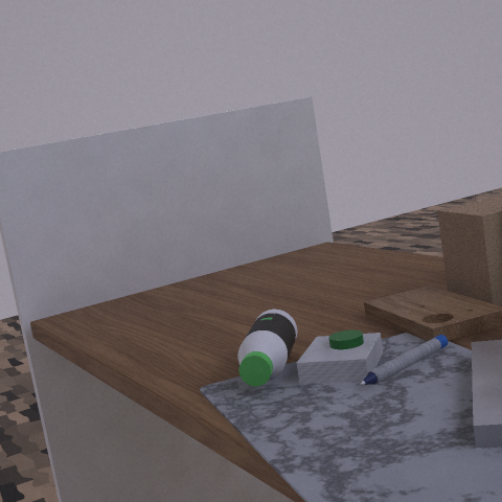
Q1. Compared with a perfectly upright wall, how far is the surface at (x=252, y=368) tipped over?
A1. 0 degrees.

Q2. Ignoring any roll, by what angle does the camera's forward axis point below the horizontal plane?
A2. 10 degrees.

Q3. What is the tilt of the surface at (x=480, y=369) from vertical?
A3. 90 degrees.

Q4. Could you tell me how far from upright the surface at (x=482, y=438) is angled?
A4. 0 degrees.

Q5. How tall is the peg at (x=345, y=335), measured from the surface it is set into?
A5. 0.9 centimetres.

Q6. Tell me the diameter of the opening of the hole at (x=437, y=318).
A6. 3.3 centimetres.

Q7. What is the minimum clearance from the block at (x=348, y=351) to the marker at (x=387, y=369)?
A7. 0.4 centimetres.

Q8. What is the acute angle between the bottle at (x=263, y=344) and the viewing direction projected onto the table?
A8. 12 degrees.

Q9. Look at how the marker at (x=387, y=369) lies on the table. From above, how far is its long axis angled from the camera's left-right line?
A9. 44 degrees.

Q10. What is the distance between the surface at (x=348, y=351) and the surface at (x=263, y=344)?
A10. 8.1 centimetres.

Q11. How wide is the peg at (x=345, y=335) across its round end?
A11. 3.3 centimetres.

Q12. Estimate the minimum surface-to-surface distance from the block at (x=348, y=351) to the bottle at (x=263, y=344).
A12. 1.5 centimetres.

